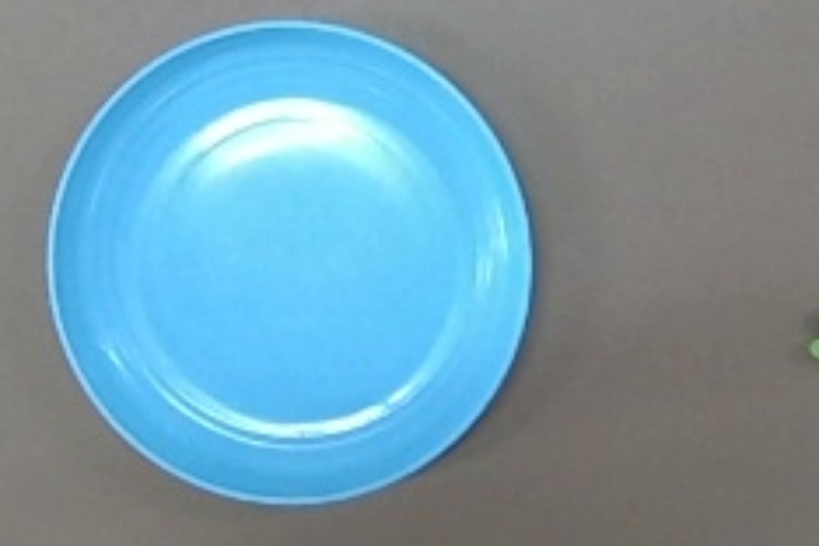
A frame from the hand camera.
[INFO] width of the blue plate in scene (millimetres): 197
